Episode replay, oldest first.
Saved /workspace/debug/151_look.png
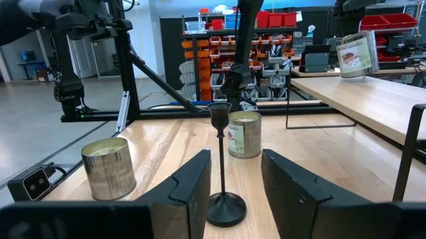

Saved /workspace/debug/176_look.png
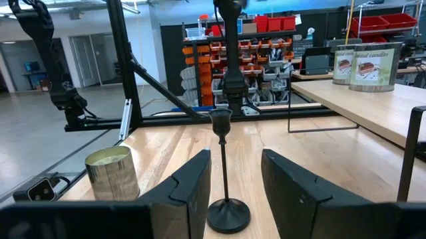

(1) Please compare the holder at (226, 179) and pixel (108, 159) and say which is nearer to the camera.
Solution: the holder at (226, 179)
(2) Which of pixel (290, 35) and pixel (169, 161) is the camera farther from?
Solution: pixel (290, 35)
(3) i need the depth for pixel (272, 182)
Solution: 0.3 feet
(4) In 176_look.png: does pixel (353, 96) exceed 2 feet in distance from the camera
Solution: no
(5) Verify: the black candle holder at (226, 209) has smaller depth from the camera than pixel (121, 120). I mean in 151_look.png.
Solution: yes
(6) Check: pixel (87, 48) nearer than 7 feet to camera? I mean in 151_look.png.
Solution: no
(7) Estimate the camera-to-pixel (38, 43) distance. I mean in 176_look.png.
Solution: 2.0 feet
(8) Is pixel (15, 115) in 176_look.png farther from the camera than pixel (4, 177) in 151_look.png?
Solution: yes
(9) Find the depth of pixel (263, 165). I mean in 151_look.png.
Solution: 0.3 feet
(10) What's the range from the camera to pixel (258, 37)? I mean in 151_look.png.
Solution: 7.3 feet
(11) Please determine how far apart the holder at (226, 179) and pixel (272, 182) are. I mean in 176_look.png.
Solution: 0.7 feet
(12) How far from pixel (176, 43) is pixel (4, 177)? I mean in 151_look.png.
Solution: 9.7 feet
